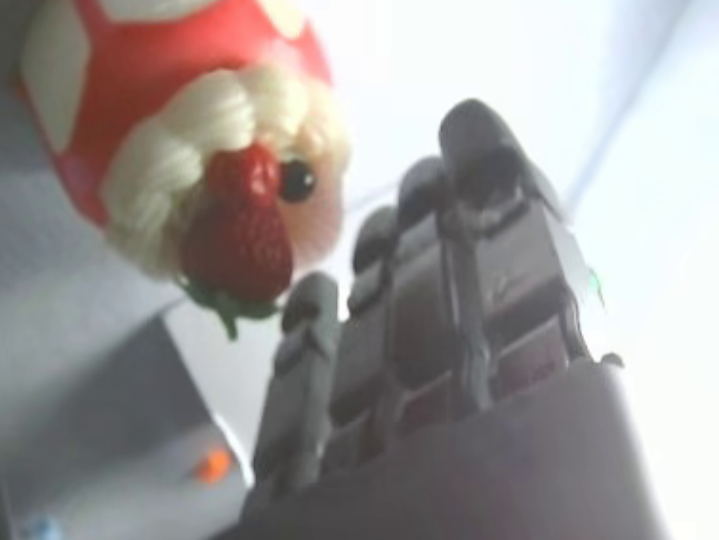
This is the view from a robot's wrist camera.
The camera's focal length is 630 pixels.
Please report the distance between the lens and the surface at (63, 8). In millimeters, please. Its depth is about 124 millimetres.
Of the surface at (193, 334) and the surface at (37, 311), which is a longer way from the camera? That would be the surface at (193, 334).
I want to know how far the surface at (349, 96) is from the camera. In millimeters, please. It's roughly 216 millimetres from the lens.
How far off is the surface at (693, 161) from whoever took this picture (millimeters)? Its depth is about 348 millimetres.
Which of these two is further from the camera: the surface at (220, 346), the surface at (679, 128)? It's the surface at (679, 128).
